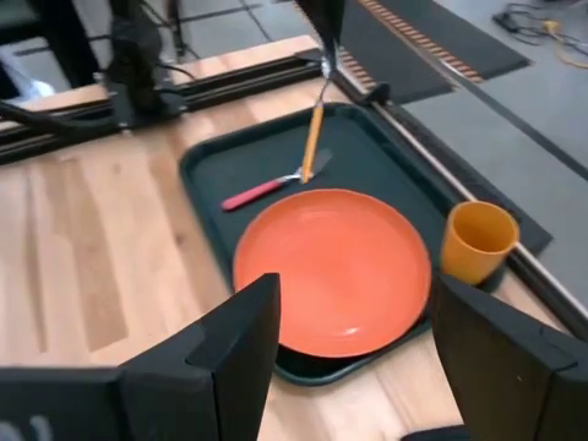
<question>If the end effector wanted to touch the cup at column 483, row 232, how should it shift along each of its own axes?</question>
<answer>right by 20.0 centimeters, then down by 13.5 centimeters, then forward by 37.7 centimeters</answer>
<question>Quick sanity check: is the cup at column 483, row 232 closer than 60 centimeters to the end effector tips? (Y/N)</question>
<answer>Y</answer>
